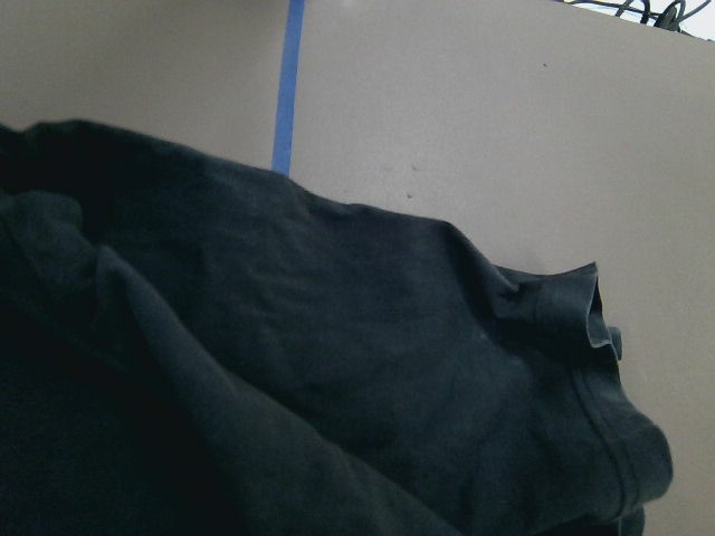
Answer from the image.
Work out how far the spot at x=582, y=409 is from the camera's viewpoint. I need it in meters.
Roughly 0.238 meters
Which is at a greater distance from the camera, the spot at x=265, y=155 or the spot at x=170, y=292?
The spot at x=265, y=155
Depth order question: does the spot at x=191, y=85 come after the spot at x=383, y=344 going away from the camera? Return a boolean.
True
